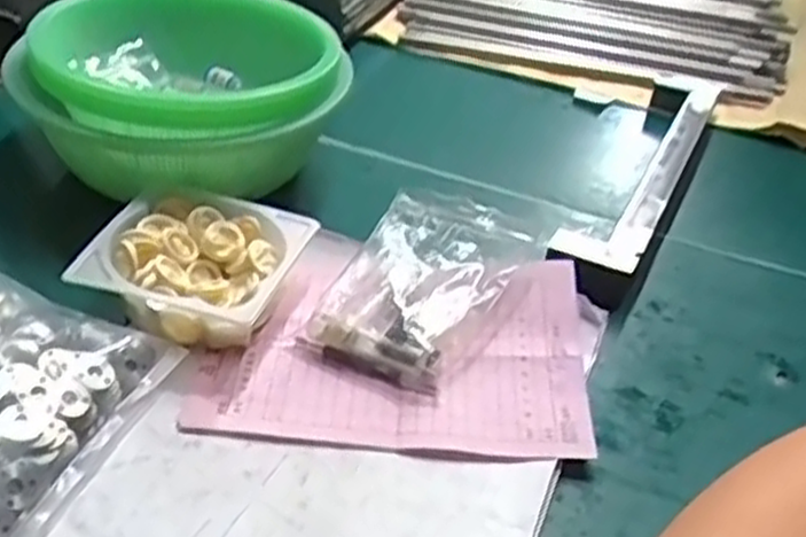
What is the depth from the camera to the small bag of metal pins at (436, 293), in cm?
42.8
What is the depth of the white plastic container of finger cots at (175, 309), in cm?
42.4
